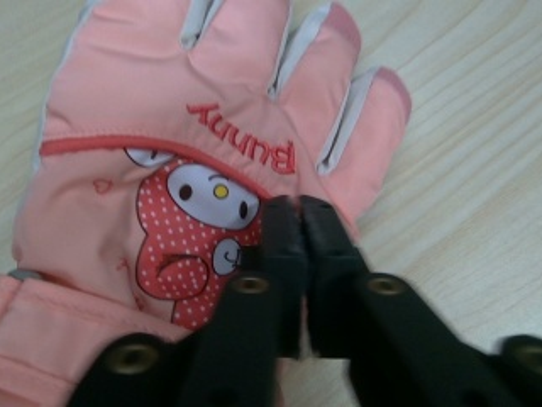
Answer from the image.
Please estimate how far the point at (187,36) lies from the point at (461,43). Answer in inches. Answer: approx 5.0 in
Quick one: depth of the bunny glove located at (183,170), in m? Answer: Approximately 0.092 m.
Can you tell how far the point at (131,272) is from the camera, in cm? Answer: The camera is 7.9 cm from the point at (131,272).
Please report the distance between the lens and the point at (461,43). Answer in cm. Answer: Maybe 16.1 cm.
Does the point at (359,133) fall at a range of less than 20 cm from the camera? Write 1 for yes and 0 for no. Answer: 1
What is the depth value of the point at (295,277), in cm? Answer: It's 7.3 cm away.
